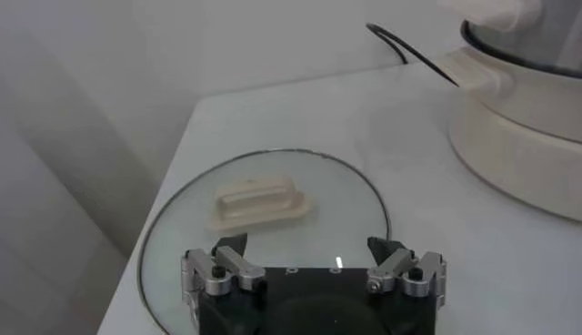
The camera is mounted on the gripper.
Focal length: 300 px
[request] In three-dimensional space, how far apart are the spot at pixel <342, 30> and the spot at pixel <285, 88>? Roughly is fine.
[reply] The estimated distance from the spot at pixel <285, 88> to the spot at pixel <342, 30> is 15 cm.
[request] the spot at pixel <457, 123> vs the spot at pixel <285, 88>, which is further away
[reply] In this photo, of the spot at pixel <457, 123> and the spot at pixel <285, 88>, the more distant one is the spot at pixel <285, 88>.
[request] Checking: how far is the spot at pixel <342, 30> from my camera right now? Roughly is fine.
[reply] The range from the camera to the spot at pixel <342, 30> is 57 cm.
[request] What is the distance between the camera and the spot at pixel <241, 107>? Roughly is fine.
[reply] From the lens, the spot at pixel <241, 107> is about 57 cm away.
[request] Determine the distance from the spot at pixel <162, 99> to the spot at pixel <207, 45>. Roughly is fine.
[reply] The distance separating the spot at pixel <162, 99> and the spot at pixel <207, 45> is roughly 15 cm.
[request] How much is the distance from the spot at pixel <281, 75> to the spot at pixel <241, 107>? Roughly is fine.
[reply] Straight-line distance, the spot at pixel <281, 75> to the spot at pixel <241, 107>: 11 cm.
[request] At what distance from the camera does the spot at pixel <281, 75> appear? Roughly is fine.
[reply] The spot at pixel <281, 75> sits 61 cm from the camera.
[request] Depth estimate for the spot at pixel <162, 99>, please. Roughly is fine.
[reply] From the lens, the spot at pixel <162, 99> is about 61 cm away.
